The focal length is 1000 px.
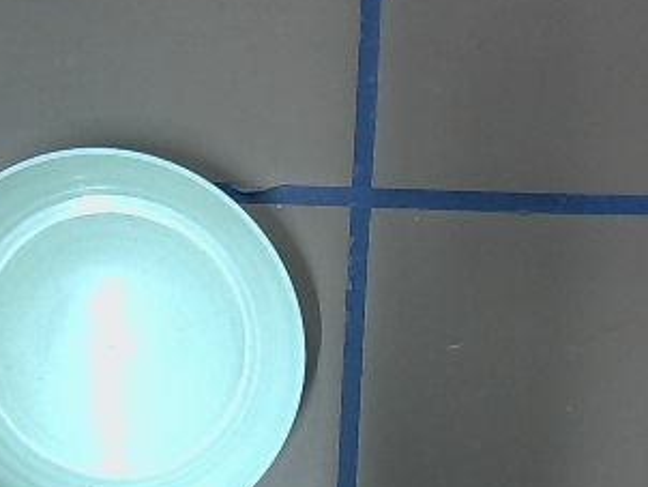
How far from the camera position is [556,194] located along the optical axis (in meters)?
0.505

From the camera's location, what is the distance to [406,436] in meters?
0.513

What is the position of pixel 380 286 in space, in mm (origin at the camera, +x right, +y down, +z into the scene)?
(29, 22, 507)

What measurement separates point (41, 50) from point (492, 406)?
0.287m

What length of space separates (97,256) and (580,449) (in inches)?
10.43

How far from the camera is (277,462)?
0.514 metres

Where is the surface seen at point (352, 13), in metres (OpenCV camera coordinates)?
(0.014, -0.110, 0.499)

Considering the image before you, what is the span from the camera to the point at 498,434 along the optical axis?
1.682 ft

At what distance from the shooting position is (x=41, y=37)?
0.500 meters

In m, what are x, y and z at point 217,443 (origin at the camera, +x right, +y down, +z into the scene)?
(-0.054, 0.102, 0.505)

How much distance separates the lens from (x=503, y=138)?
0.503m

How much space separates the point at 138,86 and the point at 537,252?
214mm

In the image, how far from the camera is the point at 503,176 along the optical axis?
504mm

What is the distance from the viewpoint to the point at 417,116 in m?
0.502

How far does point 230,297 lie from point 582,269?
0.176 m

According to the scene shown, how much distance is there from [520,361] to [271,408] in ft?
0.422

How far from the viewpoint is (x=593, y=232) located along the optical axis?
0.506 m

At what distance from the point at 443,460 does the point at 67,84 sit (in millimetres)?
268
